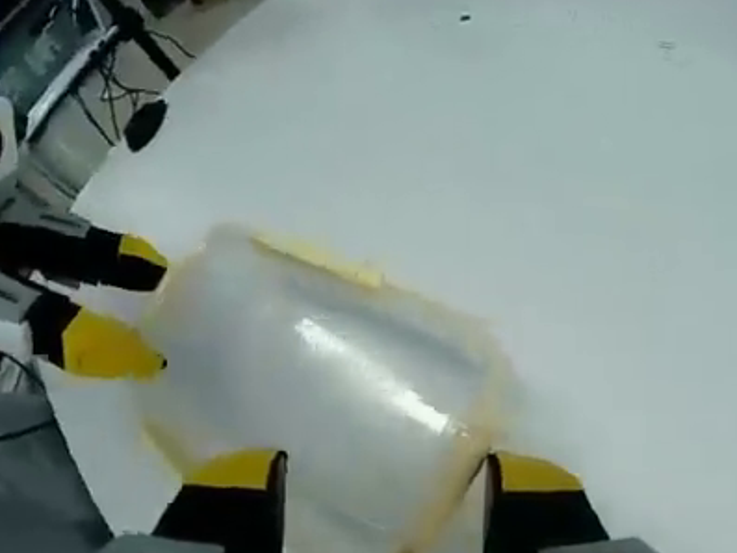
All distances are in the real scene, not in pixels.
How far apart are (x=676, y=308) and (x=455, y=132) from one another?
0.196 m

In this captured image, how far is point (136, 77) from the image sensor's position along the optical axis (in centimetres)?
265.0

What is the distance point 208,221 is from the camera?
1.070 ft

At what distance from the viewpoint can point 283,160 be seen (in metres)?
0.327

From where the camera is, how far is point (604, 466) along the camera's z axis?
0.480 ft

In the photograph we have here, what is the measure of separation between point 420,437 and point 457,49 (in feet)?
1.104

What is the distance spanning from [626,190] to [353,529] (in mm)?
254

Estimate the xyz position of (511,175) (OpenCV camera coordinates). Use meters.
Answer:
(0.094, -0.066, 0.239)

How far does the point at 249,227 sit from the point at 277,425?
162mm

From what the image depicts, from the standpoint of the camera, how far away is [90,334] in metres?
0.137

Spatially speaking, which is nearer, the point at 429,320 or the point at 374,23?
the point at 429,320

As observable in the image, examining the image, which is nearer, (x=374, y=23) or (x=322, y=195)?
(x=322, y=195)

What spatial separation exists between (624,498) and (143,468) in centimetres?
30.7

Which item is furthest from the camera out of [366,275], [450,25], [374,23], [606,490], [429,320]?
[374,23]

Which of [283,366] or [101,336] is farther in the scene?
[283,366]

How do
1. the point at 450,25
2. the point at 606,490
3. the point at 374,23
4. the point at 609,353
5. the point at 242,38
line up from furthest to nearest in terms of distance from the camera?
the point at 242,38
the point at 374,23
the point at 450,25
the point at 609,353
the point at 606,490

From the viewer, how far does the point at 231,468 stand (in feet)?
0.295

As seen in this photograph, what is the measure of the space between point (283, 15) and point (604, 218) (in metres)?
0.593

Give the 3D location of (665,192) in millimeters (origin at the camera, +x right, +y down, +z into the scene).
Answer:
(189, -52, 192)

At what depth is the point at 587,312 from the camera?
184 mm

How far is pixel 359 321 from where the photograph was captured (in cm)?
22.3

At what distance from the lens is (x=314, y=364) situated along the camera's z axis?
0.218 meters

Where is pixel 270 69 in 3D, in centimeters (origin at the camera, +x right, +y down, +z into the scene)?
(-12.6, -26.0, 43.4)
